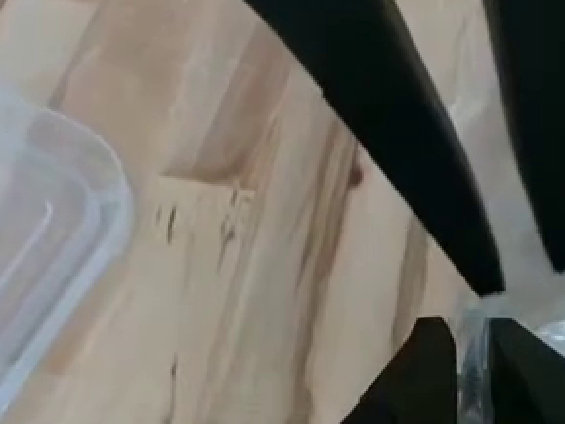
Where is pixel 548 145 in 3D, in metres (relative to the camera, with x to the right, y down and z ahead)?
(0.032, -0.008, 0.073)

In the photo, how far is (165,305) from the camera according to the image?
0.242 metres

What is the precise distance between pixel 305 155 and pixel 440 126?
18.8cm

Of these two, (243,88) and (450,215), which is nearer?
(450,215)

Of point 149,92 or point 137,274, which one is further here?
point 149,92

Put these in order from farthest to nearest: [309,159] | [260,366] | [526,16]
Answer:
[309,159] > [260,366] > [526,16]

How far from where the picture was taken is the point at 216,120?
0.274m

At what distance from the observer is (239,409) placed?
22.2cm

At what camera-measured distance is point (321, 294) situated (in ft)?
0.778

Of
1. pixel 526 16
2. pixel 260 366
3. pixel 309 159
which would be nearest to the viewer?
pixel 526 16

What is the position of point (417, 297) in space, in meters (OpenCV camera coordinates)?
(0.051, 0.032, 0.232)

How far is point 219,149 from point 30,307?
0.092 metres

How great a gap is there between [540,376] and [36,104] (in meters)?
0.256

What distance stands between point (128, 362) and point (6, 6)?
0.577 ft

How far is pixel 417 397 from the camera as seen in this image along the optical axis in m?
0.072

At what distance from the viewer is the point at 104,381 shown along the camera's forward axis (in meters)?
0.232

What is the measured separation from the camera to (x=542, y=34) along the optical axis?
68mm

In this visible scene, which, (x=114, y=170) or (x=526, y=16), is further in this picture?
(x=114, y=170)

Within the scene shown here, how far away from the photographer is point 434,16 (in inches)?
11.33

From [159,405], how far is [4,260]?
0.082 meters

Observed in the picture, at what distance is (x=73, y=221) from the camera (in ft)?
0.853

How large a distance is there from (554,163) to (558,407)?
2.9cm

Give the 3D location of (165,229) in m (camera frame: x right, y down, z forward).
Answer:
(-0.044, 0.007, 0.255)
